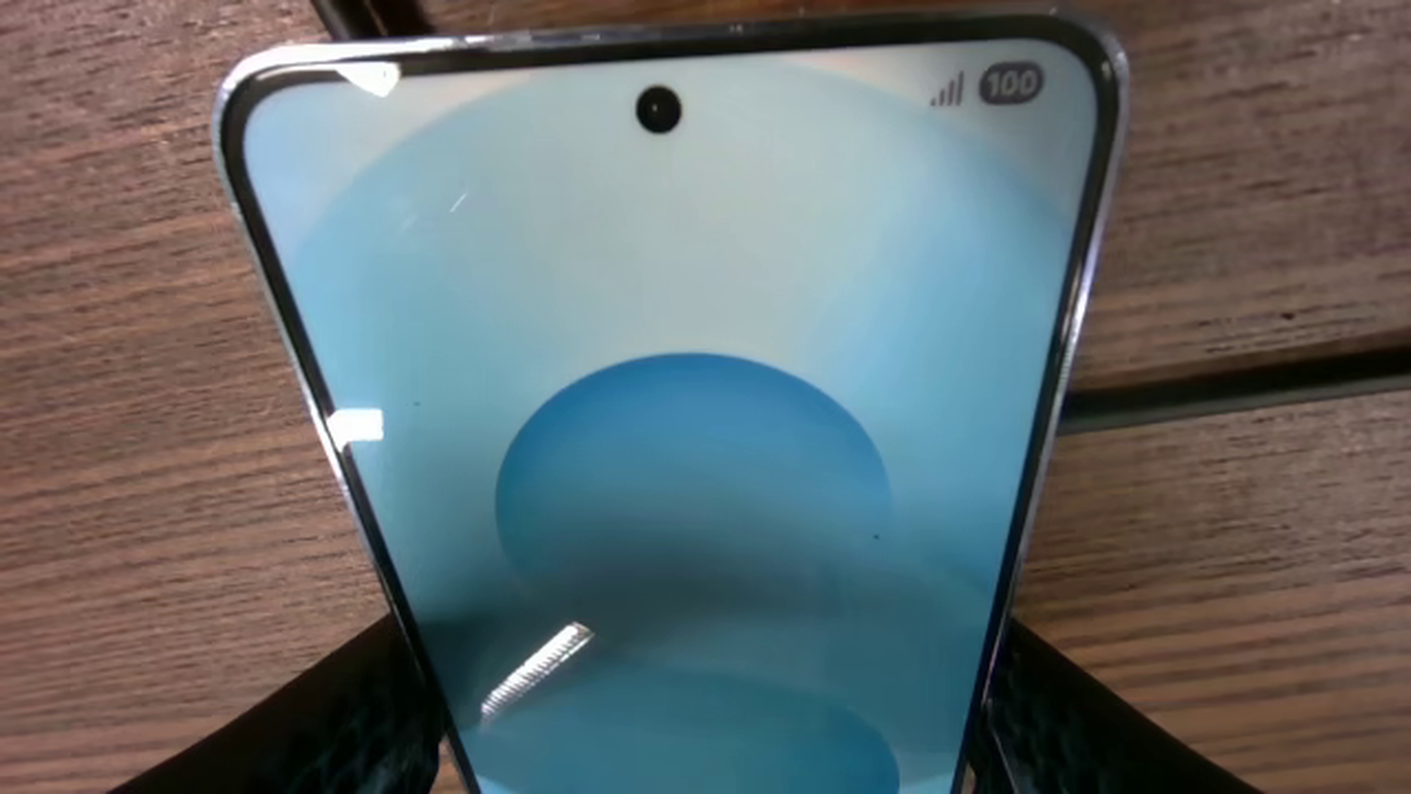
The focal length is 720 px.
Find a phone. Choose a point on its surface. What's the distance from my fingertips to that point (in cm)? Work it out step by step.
Where the fingertips would meet: pixel (699, 651), depth ≈ 9.5 cm
Phone: pixel (677, 263), depth ≈ 6.0 cm
Ahead = object depth - fingertip depth = 6.0 - 9.5 = -3.5 cm
Right of the fingertips ≈ -0.1 cm
Down from the fingertips ≈ -4.5 cm
Straight-line distance = √(ahead² + right² + down²) = √((-3.5)² + (-0.1)² + (-4.5)²) = 5.7 cm
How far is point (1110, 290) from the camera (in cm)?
7.8
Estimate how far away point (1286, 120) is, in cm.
7.0
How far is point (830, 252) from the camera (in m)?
0.060
